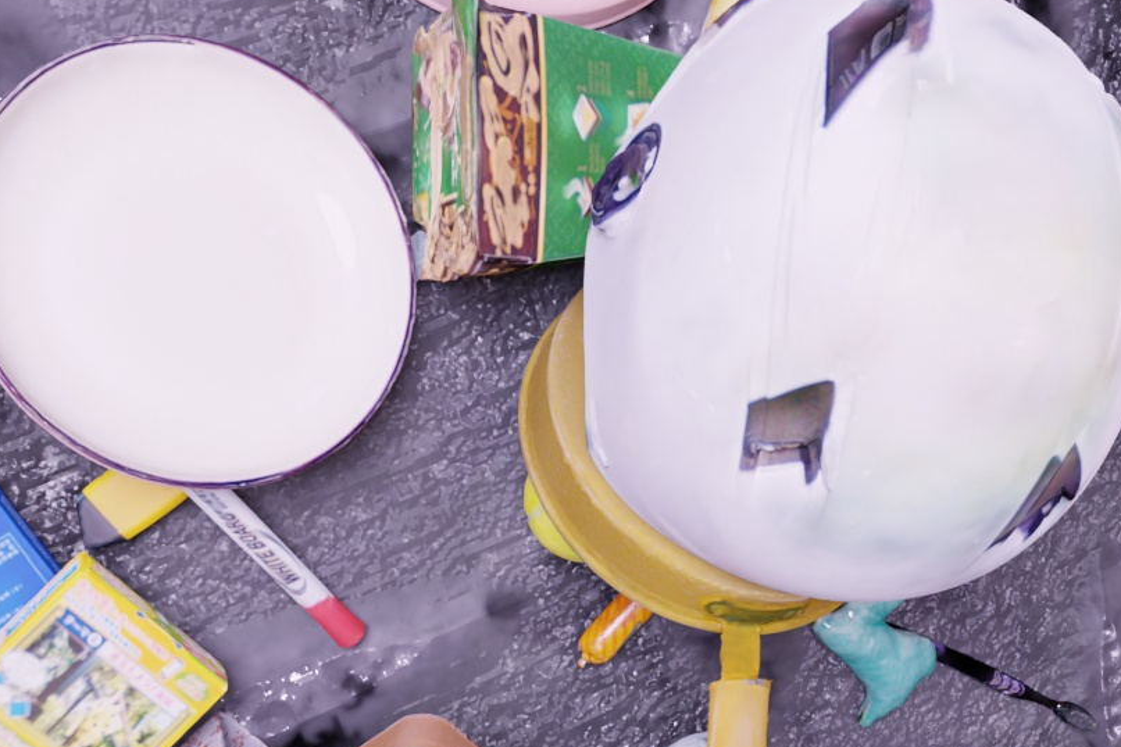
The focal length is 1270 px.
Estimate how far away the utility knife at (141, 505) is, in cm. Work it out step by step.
Opposite edges: (79, 521), (419, 261)
True size across the line of sight ≈ 20.1 cm
Apparent size = √((419 − 79)² + (521 − 261)²) = 428 px
Distance from the camera = focal length × true size / apparent size = 1270 × 20.1 / 428 = 59.6 cm
